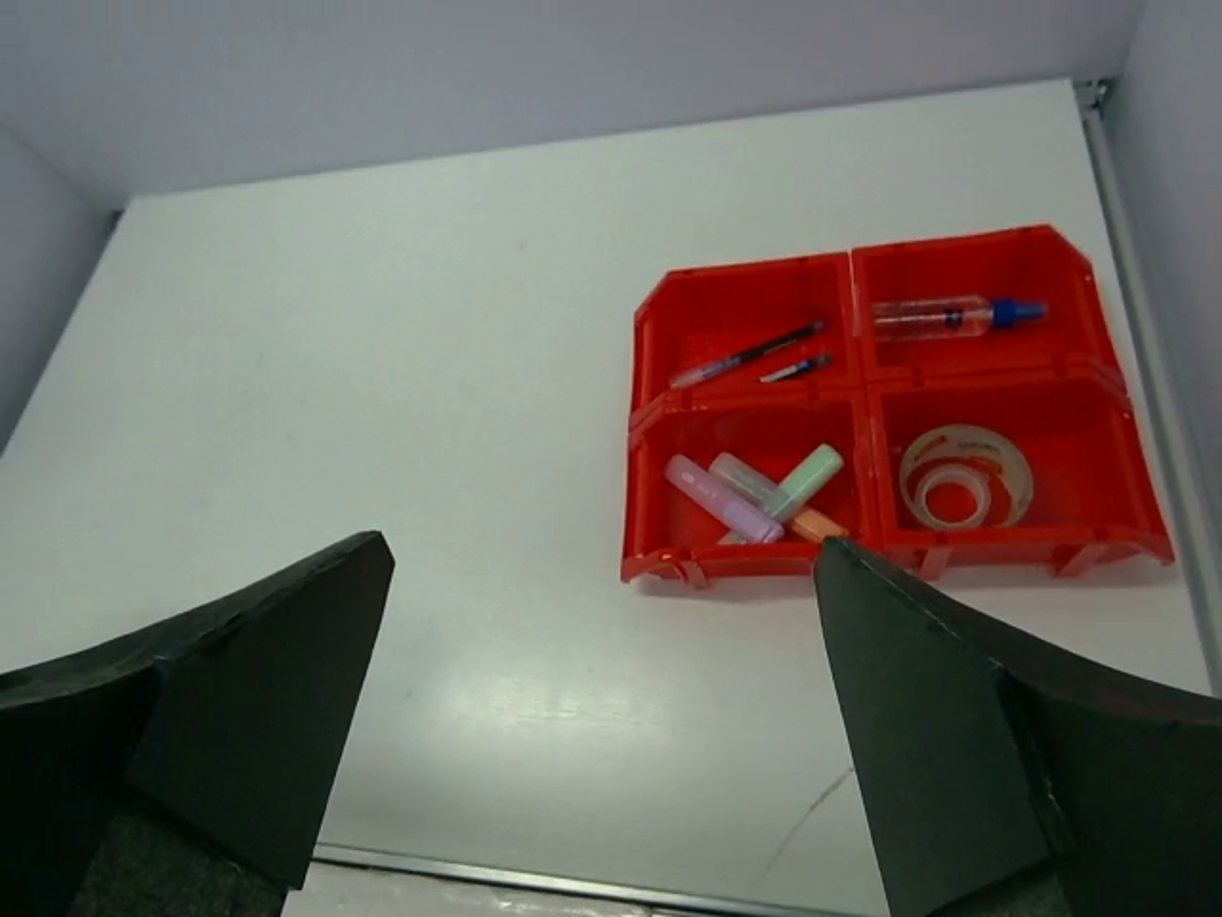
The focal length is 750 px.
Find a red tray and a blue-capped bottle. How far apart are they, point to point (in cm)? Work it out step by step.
Red tray: pixel (745, 396), depth ≈ 53.3 cm
Blue-capped bottle: pixel (955, 314), depth ≈ 58.0 cm
Gap in the image plane ≈ 18.4 cm
Depth gap = 58.0 - 53.3 = 4.7 cm
Distance = √(gap in the image plane² + depth gap²) = √(18.4² + 4.7²) = 19.0 cm
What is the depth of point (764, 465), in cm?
58.1
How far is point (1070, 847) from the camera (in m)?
0.065
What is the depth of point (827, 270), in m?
0.572
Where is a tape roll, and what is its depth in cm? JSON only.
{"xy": [965, 478], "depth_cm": 53.2}
